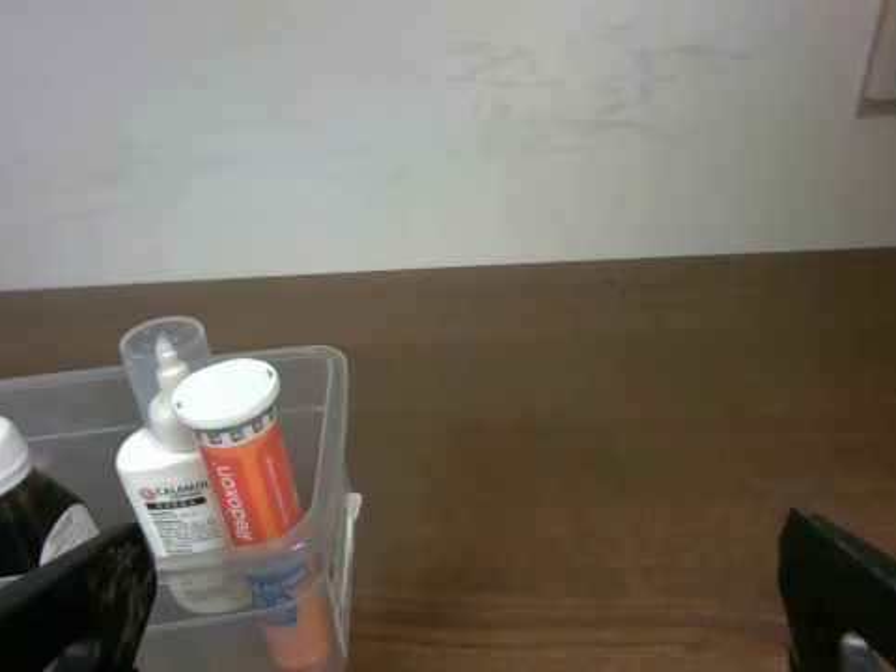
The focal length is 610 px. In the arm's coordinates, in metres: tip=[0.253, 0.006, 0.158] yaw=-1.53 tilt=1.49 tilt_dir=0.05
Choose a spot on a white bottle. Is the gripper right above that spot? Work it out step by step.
White bottle: at (168, 495)
Spot straight below the gripper: below the image
Error right in the image ≈ -0.115 m
Error up in the image ≈ 0.111 m
Image right, in the arm's axes = (cos(yaw), sin(yaw)) = (cos(-1.53), sin(-1.53)) = (0.041, -0.999)
Image up, in the arm's axes = (-sin(yaw), cos(yaw)) = (0.999, 0.041)
Move = error right · image right + error up · image up = -0.115 · (0.041, -0.999) + 0.111 · (0.999, 0.041) = (0.106, 0.119) m
Target = tip + move = (0.253, 0.006) + (0.106, 0.119) = (0.359, 0.125) m
Distance to move = √(0.106² + 0.119²) = 0.159 m
Lined up (within 0.02 m)? 0.159 ≥ 0.02, so no
